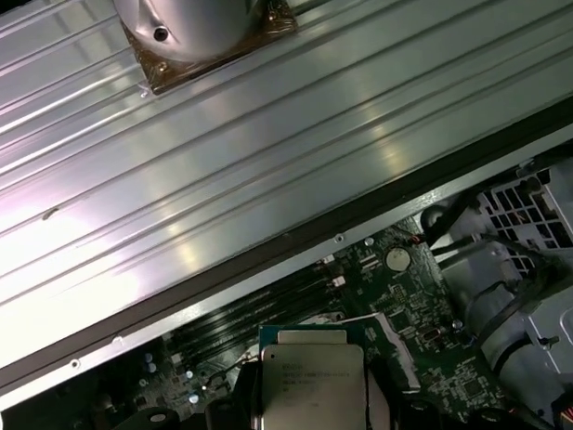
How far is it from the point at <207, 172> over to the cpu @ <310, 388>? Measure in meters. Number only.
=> 0.26
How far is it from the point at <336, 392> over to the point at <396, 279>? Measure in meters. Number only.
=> 0.18
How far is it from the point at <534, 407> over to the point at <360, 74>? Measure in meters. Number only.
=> 0.34
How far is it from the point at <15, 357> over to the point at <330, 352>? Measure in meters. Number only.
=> 0.36
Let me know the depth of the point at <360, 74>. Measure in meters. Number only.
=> 0.37
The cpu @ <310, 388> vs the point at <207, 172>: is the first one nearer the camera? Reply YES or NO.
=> YES
